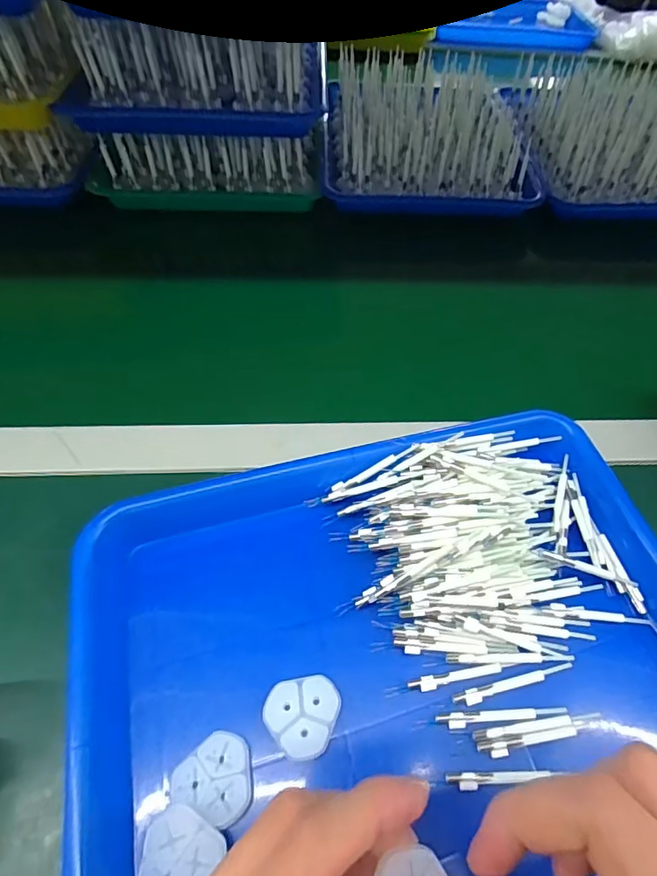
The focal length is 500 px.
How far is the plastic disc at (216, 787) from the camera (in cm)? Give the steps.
Opposite edges: (219, 730), (220, 830)
Real span ≈ 4.8 cm
Span in the image = √((220 − 219)² + (830 − 730)²) = 100 px
Depth = focal length × real span ÷ span in the image = 500 × 4.8 ÷ 100 = 24.0 cm
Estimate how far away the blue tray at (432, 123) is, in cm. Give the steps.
Opposite edges: (321, 175), (539, 175)
Real span ≈ 26.5 cm
Span in the image = 539 − 321 = 218 px
Depth = focal length × real span ÷ span in the image = 500 × 26.5 ÷ 218 = 60.8 cm
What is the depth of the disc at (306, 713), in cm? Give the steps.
Opposite edges: (301, 677), (301, 761)
Real span ≈ 4.3 cm
Span in the image = 761 − 677 = 84 px
Depth = focal length × real span ÷ span in the image = 500 × 4.3 ÷ 84 = 25.6 cm
